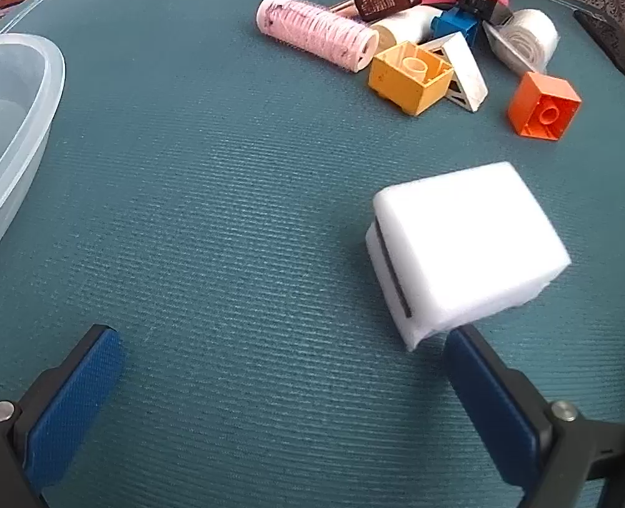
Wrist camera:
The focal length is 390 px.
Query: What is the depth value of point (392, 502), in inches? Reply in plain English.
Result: The distance from the camera to point (392, 502) is 3.7 in.
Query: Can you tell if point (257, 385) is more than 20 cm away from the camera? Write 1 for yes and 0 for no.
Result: 0
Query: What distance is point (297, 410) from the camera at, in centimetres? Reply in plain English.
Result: Seen from the camera, point (297, 410) lies at a depth of 10.7 cm.
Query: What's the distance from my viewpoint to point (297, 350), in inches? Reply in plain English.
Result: Point (297, 350) has a depth from the camera of 4.6 in.
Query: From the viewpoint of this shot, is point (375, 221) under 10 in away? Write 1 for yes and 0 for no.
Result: 1
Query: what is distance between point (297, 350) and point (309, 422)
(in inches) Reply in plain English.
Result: The distance from point (297, 350) to point (309, 422) is 0.9 in.
